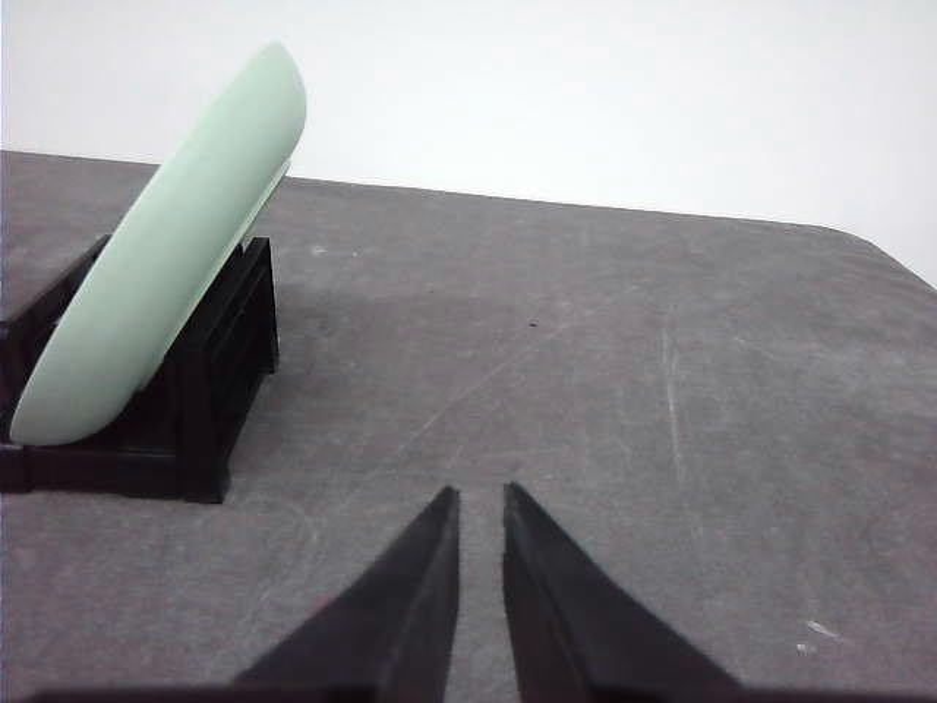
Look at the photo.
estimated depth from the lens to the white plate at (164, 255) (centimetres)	21.1
